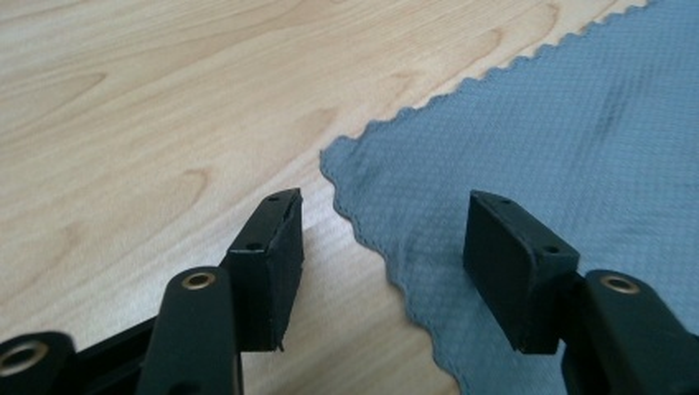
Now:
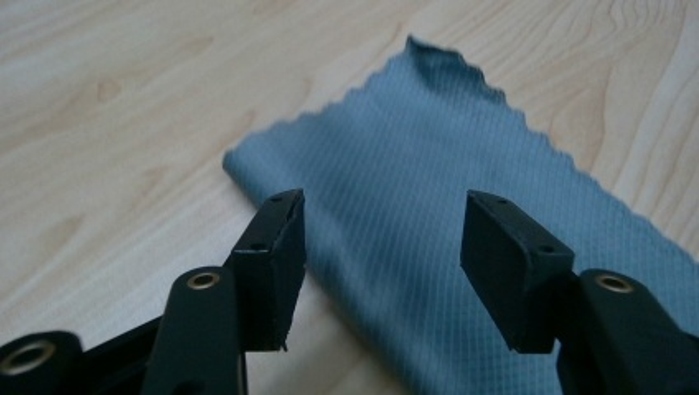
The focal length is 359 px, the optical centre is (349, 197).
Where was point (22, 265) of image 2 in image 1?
[281, 148]
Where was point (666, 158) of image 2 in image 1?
out of view
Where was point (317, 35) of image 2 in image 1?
out of view
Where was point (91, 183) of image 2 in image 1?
[338, 79]
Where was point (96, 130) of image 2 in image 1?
[333, 29]
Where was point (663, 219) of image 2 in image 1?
out of view
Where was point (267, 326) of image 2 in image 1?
on the gripper
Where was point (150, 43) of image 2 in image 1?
out of view
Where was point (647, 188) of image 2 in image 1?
out of view
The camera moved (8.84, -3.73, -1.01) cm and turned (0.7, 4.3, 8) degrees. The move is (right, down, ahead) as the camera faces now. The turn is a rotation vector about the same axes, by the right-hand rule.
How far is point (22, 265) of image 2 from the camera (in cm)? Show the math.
Match in image 1: (281, 148)
Lens distortion: small
With the camera's turn undone = (281, 148) rotated by (-0.7, -4.3, -8) degrees = (247, 164)
Disparity in x = 247 − 22 = 225 px
Pixels from centre = 247 − 349 = -102 px
Depth = (focal length × move right − pixels from centre × move ahead) ÷ disparity = (359 × 8.84 − (-102) × (-1.01)) ÷ 225 = (3173.56 − 103.02) ÷ 225 = 3070.54 ÷ 225 = 13.6 cm
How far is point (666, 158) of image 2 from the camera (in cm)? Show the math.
Match in image 1: out of view, so can't triangulate
Estimated depth ≈ 16.2 cm
